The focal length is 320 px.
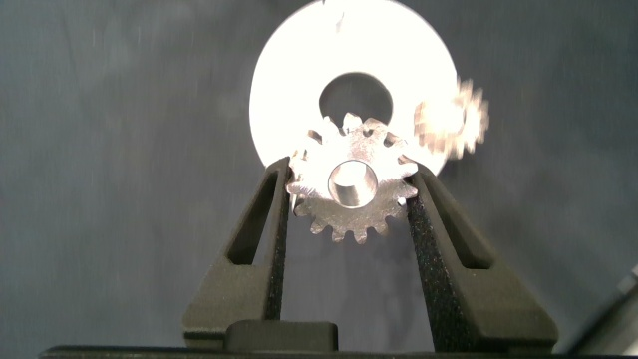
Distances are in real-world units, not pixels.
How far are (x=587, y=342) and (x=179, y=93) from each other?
337mm

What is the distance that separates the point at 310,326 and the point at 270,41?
186 mm

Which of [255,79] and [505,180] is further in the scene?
[505,180]

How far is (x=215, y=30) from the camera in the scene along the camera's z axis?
0.681 feet

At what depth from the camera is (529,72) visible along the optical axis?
0.22m

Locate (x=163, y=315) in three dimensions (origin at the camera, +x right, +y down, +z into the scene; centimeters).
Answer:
(-10.4, 9.2, 21.7)

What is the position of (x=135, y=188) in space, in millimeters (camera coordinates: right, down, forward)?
(-120, 6, 210)

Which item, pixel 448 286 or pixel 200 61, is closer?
pixel 448 286

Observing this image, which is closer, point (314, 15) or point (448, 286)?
point (448, 286)

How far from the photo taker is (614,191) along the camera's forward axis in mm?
230

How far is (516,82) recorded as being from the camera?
0.729ft

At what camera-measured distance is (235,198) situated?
0.21 meters

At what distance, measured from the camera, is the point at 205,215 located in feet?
0.70

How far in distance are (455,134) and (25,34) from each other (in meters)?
0.27

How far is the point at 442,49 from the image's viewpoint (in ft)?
0.70

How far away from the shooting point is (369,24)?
0.20 metres

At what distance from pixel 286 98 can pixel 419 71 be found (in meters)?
0.09

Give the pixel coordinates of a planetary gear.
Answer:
[351,189]
